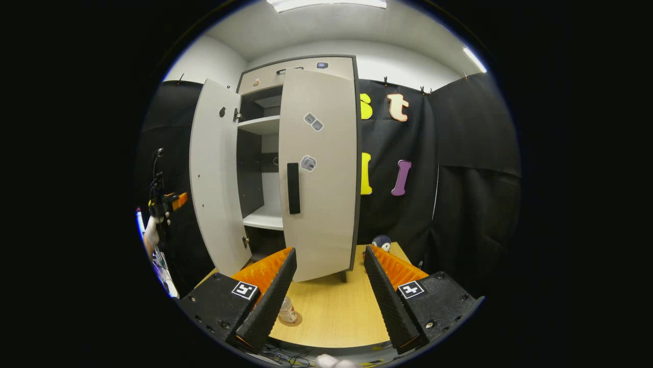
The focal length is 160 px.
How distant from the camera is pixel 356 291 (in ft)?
1.817

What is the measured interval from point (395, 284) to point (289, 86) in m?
0.608

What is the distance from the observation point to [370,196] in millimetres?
1014

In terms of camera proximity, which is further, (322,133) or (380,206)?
(380,206)

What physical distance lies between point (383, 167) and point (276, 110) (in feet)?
2.518

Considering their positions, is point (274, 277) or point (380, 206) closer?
point (274, 277)

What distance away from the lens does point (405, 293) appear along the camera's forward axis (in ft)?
0.197

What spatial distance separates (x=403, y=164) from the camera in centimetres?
94.0

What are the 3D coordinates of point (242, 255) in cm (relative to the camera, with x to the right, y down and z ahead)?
(-38.2, 30.3, 56.3)

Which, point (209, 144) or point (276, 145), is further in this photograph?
point (276, 145)

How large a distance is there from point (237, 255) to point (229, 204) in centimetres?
25.2

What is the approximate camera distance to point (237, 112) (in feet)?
1.498

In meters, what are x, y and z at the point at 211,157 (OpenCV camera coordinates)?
(-0.387, -0.147, 0.385)

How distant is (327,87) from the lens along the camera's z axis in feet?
1.273

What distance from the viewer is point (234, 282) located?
2.64 inches

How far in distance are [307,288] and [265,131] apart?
0.856 m

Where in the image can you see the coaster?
(297, 321)

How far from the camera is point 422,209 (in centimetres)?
103.0
